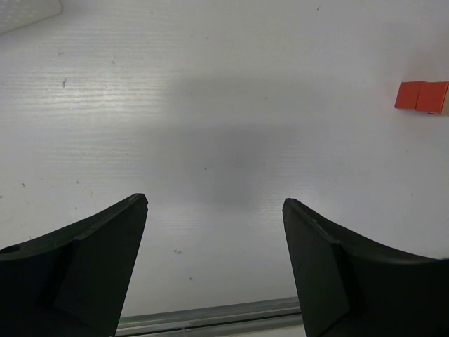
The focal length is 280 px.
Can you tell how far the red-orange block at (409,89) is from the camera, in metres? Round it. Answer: 0.31 m
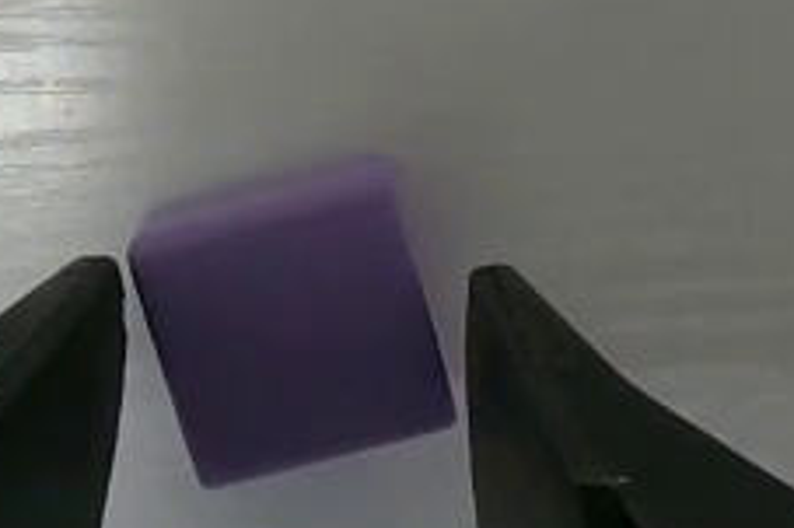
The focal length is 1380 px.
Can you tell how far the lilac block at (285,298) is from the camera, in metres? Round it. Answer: 0.13 m
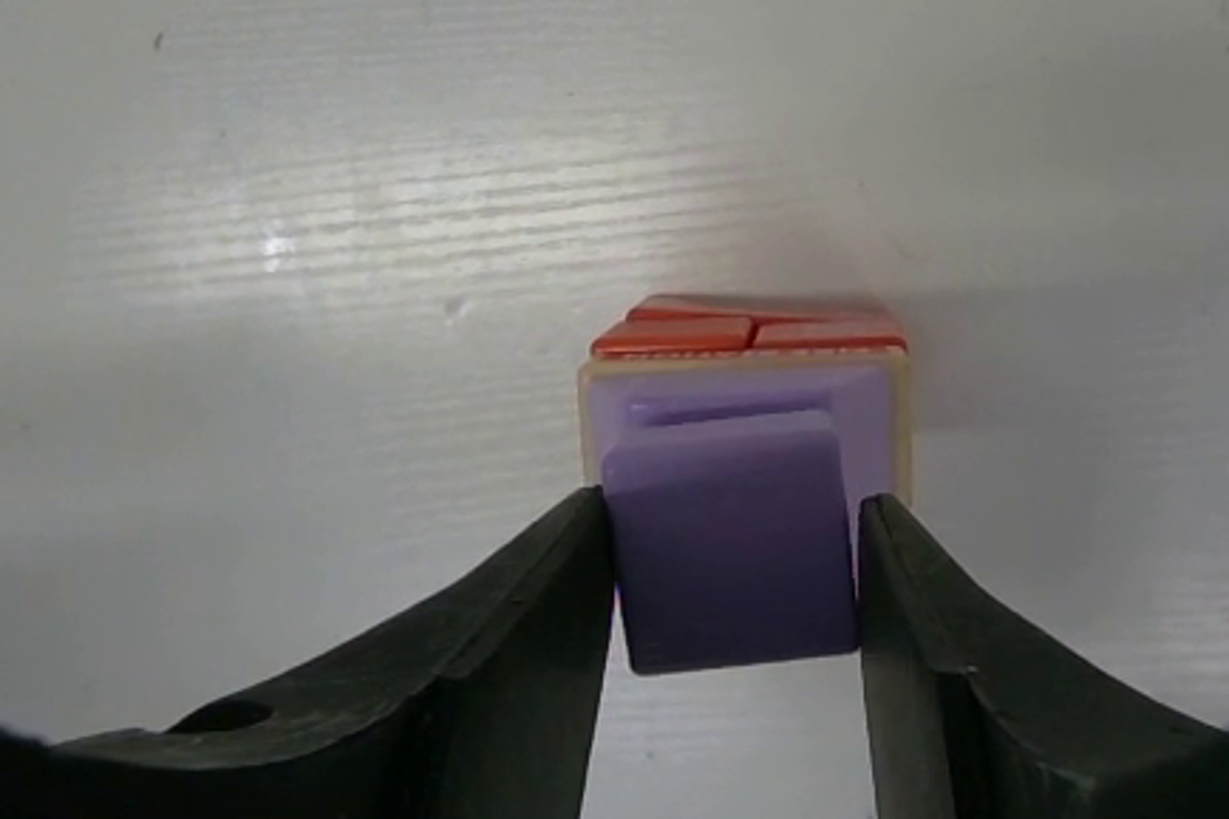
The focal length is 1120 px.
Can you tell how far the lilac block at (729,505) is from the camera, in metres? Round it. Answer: 0.14 m
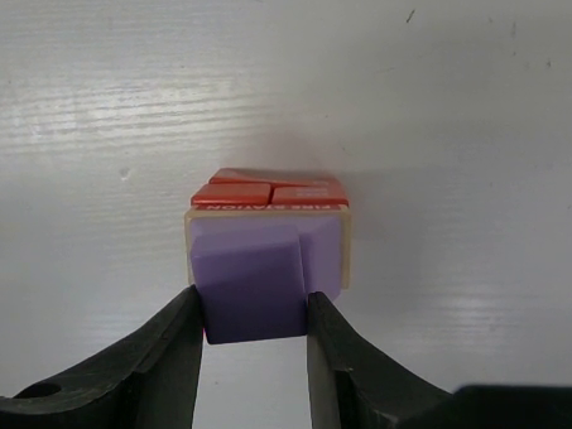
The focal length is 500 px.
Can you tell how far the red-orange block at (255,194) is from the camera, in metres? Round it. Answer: 0.20 m
